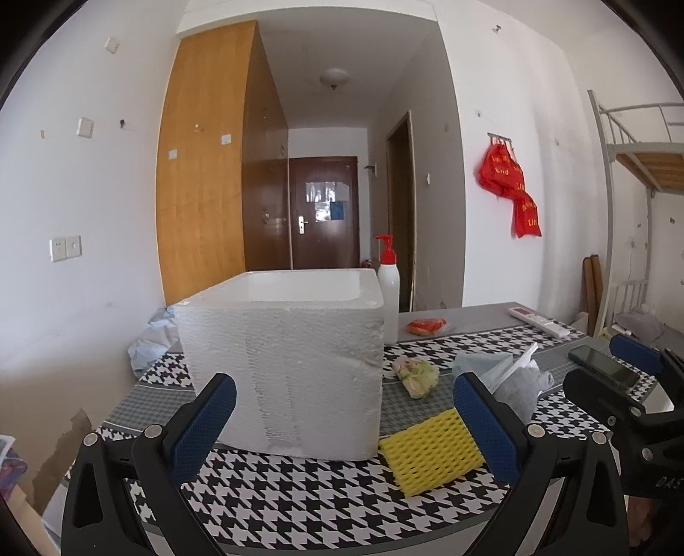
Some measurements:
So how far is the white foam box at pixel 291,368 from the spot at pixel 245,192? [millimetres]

Approximately 1458 millimetres.

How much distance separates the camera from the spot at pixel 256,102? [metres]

Approximately 1.399 metres.

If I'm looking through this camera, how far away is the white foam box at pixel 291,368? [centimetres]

Approximately 19.6 centimetres.

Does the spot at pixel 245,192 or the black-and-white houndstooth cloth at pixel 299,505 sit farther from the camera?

The spot at pixel 245,192.

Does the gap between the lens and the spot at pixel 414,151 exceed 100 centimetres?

Yes.

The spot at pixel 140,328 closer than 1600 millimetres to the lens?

Yes.

